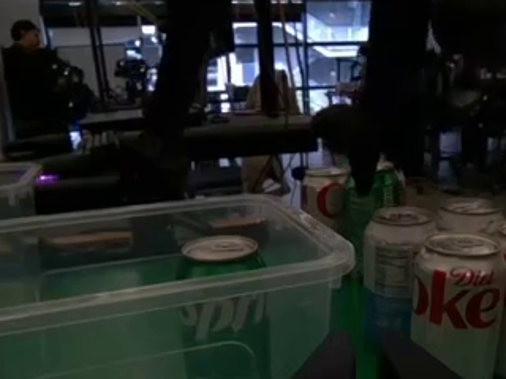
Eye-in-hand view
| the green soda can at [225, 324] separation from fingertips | 16.5 centimetres |
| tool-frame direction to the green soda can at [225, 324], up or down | down |
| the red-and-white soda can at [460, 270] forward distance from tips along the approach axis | 22.4 centimetres |
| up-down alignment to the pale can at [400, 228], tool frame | down 6.5 centimetres |
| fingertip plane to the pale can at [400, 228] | 30.9 centimetres |
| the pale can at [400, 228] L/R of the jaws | right |
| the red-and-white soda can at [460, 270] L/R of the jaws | right |
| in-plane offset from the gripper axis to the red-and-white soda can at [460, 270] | right 9.4 centimetres; down 6.9 centimetres |
